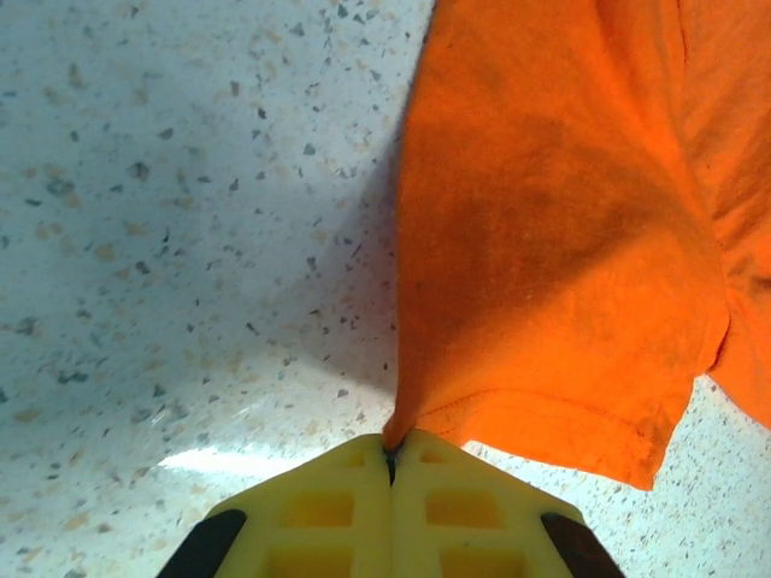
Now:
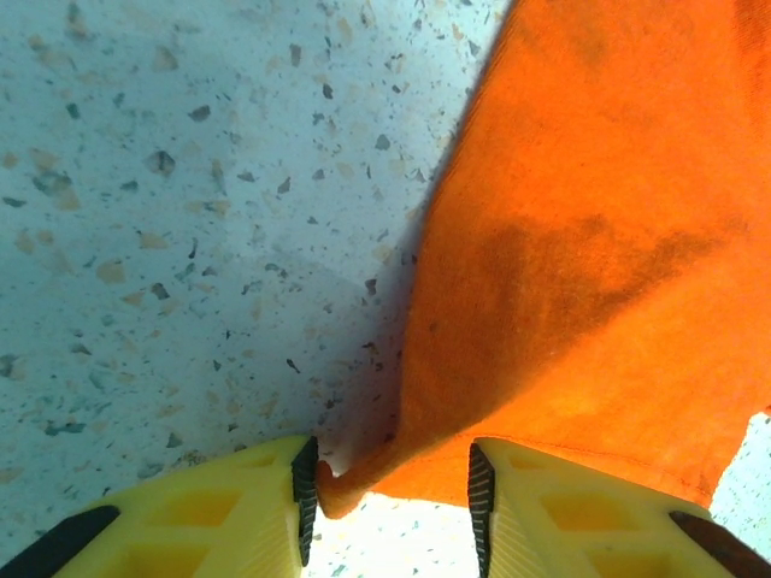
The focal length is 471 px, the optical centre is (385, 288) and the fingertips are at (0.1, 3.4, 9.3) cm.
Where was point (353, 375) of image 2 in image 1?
[304, 337]
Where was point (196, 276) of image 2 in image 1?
[170, 255]
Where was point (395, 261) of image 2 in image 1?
[330, 242]
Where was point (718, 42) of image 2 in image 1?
[595, 61]
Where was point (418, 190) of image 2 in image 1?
[343, 185]
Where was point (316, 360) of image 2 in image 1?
[271, 324]
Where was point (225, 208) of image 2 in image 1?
[189, 203]
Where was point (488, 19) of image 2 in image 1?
[384, 54]
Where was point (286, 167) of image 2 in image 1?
[234, 171]
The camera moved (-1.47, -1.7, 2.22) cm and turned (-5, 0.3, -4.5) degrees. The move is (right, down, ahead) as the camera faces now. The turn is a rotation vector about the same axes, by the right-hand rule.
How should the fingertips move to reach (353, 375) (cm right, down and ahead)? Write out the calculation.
In image 1: (304, 337)
Lens distortion: small
Corrected for the turn = (304, 337) rotated by (5, -0.3, 4.5) degrees = (300, 289)
Shift in y = 289 - 375 = -86 px
Pixels from centre = 289 - 288 = 1 px
Depth = (focal length * move down - pixels from centre * move ahead) / shift = (471 * (-1.7) - 1 * 2.22) / (-86) = (-800.7 - 2.22) / (-86) = -802.92 / (-86) = 9.3 cm
Right of the camera = (x - centre x) * depth / focal length = (353 - 385) * 9.3 / 471 = -0.6 cm
Down from the camera = (y - centre y) * depth / focal length = (375 - 288) * 9.3 / 471 = 1.7 cm
From the fingertips = (right, down, depth) - fingertips = (-0.6, 1.7, 9.3) - (0.1, 3.4, 9.3) = (-0.7, -1.7, 0.0) cm
Is that point where the fingertips would close? maybe
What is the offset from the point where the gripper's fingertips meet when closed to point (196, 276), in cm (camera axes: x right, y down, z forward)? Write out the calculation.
In image 1: (170, 255)
Lens distortion: small
Corrected for the turn = (170, 255) rotated by (5, -0.3, 4.5) degrees = (169, 196)
Shift in y = 196 - 276 = -80 px
Pixels from centre = 196 - 288 = -92 px
Depth = (focal length * move down - pixels from centre * move ahead) / shift = (471 * (-1.7) - (-92) * 2.22) / (-80) = (-800.7 - (-204.24)) / (-80) = -596.46 / (-80) = 7.5 cm
Right of the camera = (x - centre x) * depth / focal length = (196 - 385) * 7.5 / 471 = -3.0 cm
Down from the camera = (y - centre y) * depth / focal length = (276 - 288) * 7.5 / 471 = -0.2 cm
From the fingertips = (right, down, depth) - fingertips = (-3.0, -0.2, 7.5) - (0.1, 3.4, 9.3) = (-3.1, -3.6, -1.8) cm
Is that point where the fingertips would close? no
